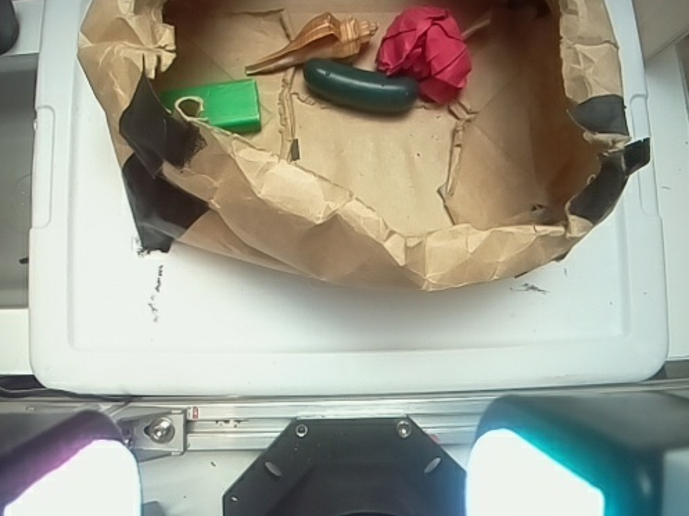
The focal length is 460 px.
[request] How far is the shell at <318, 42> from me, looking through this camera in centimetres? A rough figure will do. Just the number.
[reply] 29
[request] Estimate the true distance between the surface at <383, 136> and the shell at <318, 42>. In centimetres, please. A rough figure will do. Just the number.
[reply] 7
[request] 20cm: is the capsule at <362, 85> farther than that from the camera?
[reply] Yes
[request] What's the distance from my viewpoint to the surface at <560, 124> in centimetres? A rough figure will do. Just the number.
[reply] 30
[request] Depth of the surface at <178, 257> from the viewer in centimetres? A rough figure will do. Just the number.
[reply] 28
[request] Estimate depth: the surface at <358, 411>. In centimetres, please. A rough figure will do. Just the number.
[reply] 28
